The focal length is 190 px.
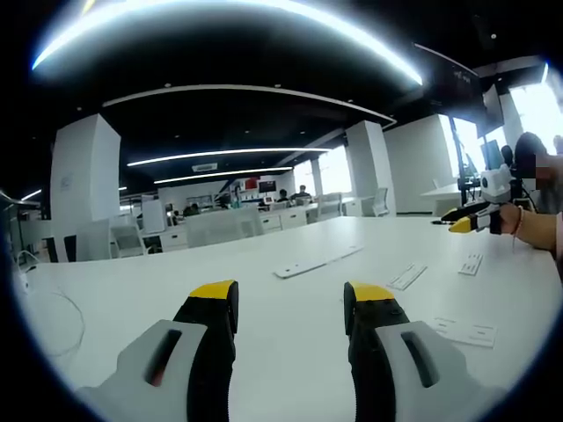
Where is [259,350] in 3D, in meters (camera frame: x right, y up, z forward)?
(-0.036, -0.181, 0.181)

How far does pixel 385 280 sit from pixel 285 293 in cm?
20.9

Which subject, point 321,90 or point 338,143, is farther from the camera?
point 338,143

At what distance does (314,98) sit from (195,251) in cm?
321.5

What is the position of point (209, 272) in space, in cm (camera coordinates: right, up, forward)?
(-24.1, -19.8, 50.6)

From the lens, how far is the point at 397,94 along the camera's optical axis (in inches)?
111.24

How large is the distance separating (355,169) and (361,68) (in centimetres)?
259.0

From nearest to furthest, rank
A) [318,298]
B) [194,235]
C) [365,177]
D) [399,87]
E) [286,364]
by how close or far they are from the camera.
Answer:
[286,364], [318,298], [194,235], [399,87], [365,177]

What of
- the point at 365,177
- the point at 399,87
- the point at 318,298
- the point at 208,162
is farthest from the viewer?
the point at 208,162

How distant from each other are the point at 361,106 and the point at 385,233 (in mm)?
3771

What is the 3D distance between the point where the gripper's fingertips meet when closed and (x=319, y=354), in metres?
0.134

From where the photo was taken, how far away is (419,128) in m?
3.636

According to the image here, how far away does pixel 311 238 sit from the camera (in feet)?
2.763

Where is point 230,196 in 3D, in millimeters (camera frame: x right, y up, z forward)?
(-1727, 317, 5289)

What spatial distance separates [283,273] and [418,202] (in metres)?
4.967

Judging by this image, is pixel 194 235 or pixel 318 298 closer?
pixel 318 298

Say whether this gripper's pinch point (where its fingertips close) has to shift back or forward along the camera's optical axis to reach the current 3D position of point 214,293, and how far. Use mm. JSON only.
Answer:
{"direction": "back", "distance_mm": 37}

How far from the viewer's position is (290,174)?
5.500m

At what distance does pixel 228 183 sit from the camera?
5.565 m

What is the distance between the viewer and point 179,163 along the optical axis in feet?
15.924

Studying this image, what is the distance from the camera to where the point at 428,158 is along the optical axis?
3.556 meters

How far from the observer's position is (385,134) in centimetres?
465.3

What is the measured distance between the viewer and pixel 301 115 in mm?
3728

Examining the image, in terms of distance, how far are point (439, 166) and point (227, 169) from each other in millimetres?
5936

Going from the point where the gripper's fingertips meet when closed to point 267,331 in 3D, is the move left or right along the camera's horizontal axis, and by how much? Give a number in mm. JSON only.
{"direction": "left", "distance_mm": 27}

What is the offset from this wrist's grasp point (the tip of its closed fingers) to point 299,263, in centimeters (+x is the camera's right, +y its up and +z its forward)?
(3.5, -11.3, 40.0)

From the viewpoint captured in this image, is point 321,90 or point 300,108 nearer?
point 321,90
